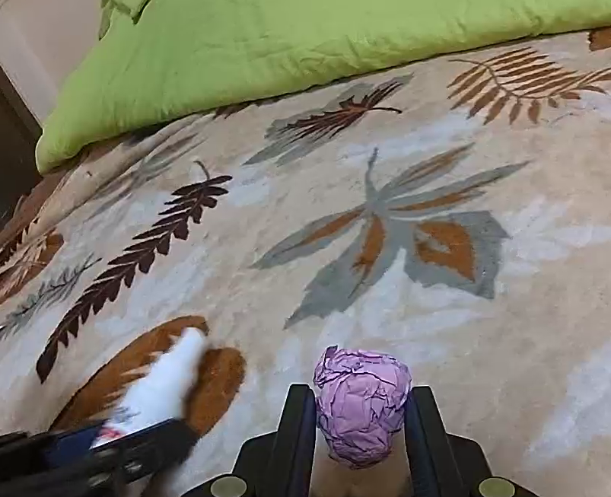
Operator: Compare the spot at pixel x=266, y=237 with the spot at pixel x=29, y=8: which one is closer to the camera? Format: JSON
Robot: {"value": "spot at pixel x=266, y=237"}
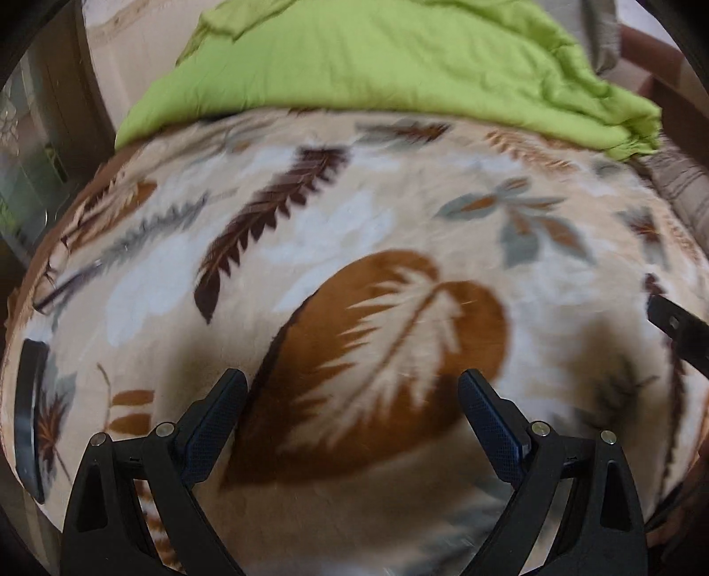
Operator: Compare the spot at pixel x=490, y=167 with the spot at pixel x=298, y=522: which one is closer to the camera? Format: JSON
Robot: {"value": "spot at pixel x=298, y=522"}
